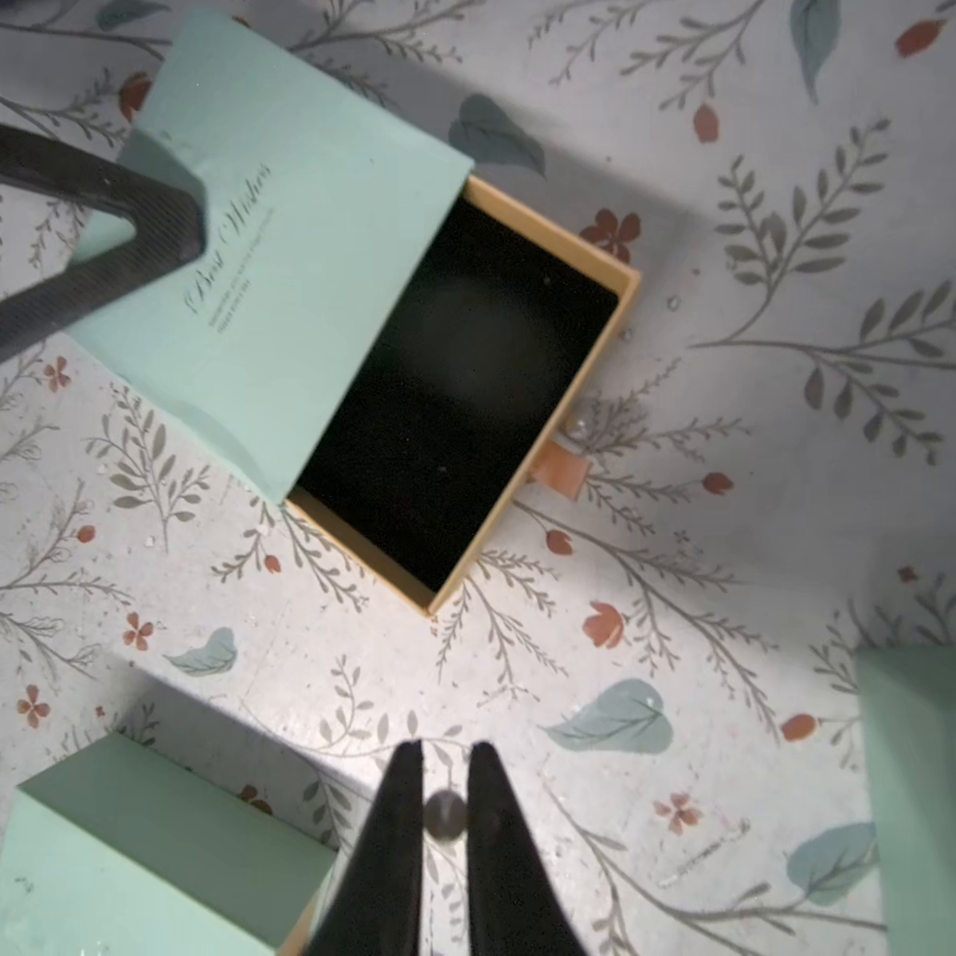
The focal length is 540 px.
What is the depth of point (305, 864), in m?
0.160
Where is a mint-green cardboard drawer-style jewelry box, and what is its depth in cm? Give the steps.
Location: (137, 864)
Opposite edges: (2, 844), (320, 844)
Apparent size = 320 - 2 = 318 px
Real size ≈ 9.0 cm
Depth = focal length × real size / apparent size = 540 × 9.0 / 318 = 15.3 cm
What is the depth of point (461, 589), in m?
0.160
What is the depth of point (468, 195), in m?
0.134
